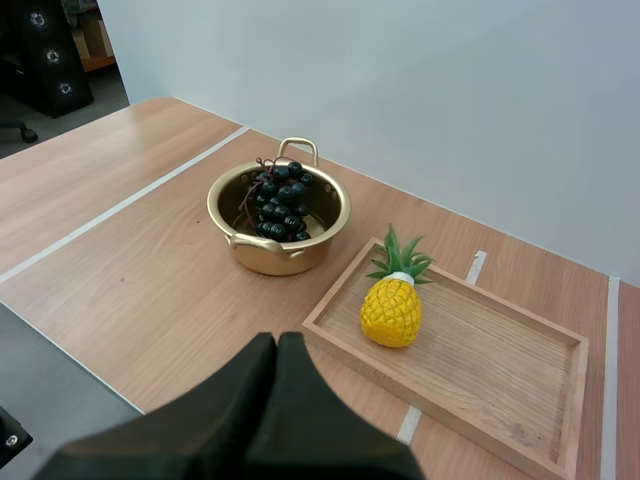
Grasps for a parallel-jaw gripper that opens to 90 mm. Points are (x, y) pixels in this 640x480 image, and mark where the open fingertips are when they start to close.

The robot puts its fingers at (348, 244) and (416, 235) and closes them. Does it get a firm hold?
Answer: No

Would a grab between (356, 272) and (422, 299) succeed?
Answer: Yes

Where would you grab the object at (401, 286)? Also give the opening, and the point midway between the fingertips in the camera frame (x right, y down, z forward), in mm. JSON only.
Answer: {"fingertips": [[359, 279], [420, 296]], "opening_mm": 67, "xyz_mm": [72, 48, 420]}

